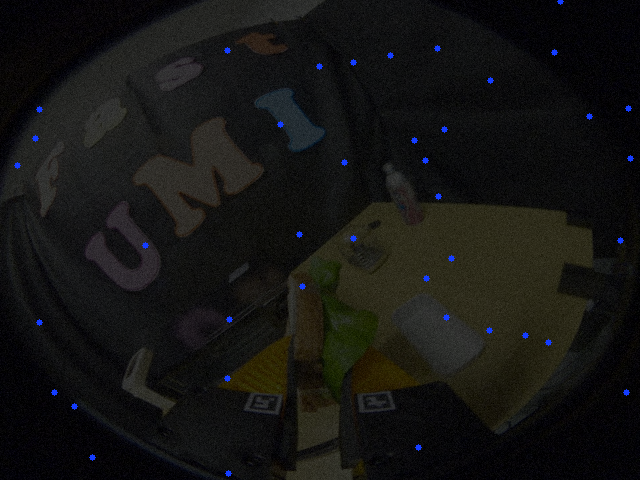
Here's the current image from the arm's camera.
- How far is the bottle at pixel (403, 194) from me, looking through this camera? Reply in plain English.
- Around 21.0 inches.
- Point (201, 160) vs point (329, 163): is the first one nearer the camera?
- Yes
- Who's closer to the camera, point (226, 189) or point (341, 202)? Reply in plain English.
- Point (226, 189) is closer.
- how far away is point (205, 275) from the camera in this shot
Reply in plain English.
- Roughly 24.7 inches from the viewpoint.
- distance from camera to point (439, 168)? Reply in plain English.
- Roughly 33.7 inches from the viewpoint.
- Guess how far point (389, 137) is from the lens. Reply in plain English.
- The camera is 37.1 inches from point (389, 137).
